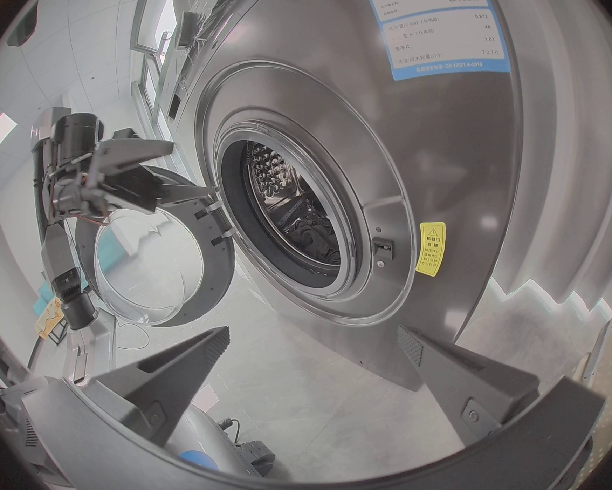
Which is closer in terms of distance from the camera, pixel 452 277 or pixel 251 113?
pixel 452 277

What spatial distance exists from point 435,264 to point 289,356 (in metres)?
0.583

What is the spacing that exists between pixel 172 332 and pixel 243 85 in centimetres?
107.7

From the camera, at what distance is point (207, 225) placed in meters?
0.403

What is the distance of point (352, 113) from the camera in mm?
106

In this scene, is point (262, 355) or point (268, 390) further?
point (262, 355)

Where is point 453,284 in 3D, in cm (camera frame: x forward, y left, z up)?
(12.7, -12.7, -3.6)

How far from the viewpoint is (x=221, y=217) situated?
1.380 feet

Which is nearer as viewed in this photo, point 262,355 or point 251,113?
point 251,113

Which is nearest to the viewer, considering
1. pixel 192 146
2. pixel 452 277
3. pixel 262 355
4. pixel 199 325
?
pixel 452 277

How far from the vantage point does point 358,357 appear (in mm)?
410

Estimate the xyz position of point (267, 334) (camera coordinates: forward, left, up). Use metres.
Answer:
(0.654, 0.149, -0.345)

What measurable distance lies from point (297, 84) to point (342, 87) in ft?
0.144

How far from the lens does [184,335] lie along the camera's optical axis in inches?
29.36

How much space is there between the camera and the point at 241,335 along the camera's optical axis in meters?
0.678

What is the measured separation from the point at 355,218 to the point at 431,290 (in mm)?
103

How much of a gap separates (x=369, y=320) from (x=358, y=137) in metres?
0.255

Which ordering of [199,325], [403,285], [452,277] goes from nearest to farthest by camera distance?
[452,277], [403,285], [199,325]

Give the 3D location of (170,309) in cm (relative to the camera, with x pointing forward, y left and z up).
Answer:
(38.2, 34.0, -16.4)

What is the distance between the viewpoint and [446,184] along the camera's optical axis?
9.2cm

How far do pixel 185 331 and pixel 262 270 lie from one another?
0.656 metres

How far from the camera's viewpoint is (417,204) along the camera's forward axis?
11.5 cm

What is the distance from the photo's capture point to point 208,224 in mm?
403
